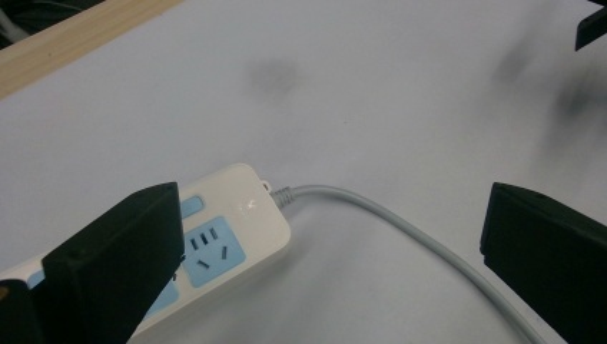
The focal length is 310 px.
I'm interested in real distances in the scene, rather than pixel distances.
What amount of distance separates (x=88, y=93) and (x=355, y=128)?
0.245 metres

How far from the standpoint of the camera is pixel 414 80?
0.319 meters

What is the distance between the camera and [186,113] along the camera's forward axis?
27.6 centimetres

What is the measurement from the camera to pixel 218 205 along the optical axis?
0.669 feet

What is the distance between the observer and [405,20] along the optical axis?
0.367 metres

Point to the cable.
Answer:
[401, 227]

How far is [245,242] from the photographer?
193 mm

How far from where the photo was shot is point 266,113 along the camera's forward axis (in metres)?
0.283

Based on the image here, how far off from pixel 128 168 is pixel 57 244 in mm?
69

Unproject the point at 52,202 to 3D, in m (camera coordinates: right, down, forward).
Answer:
(-0.186, 0.023, 0.228)

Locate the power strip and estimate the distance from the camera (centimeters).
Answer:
[228, 230], 19.6 centimeters

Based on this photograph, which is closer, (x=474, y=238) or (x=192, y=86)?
(x=474, y=238)

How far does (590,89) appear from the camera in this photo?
33.1 centimetres

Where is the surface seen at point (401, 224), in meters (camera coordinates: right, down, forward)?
(0.074, 0.039, 0.235)

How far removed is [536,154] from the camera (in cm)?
28.3

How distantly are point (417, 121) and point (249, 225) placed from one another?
0.189m

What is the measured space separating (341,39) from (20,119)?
0.310m

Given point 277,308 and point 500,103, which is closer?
point 277,308

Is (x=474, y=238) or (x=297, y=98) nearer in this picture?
(x=474, y=238)
